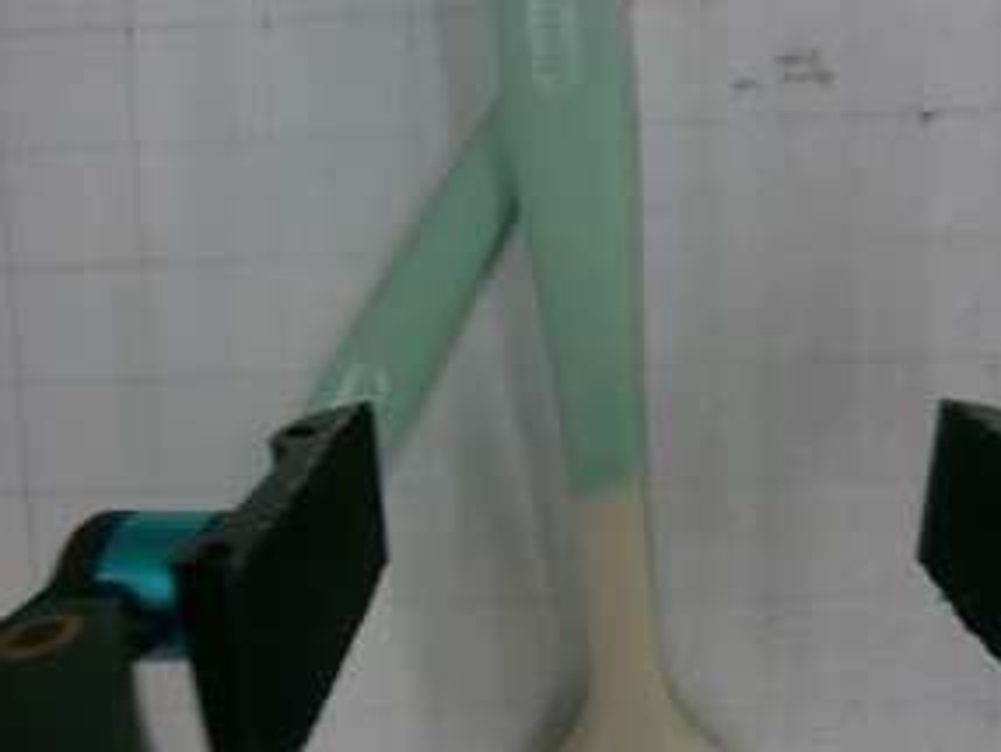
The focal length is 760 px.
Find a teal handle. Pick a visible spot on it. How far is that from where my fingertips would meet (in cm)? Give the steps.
Where the fingertips would meet: at (635, 462), depth ≈ 11.2 cm
Teal handle: at (565, 92), depth ≈ 11.2 cm
Forward = object depth − fingertip depth = 11.2 − 11.2 = 0.0 cm
Right of the fingertips ≈ -1.0 cm
Down from the fingertips ≈ -5.4 cm
Straight-line distance = √(forward² + right² + down²) = √(0.0² + (-1.0)² + (-5.4)²) = 5.5 cm
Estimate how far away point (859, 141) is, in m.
0.121
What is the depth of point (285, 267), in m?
0.127
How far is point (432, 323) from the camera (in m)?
0.121
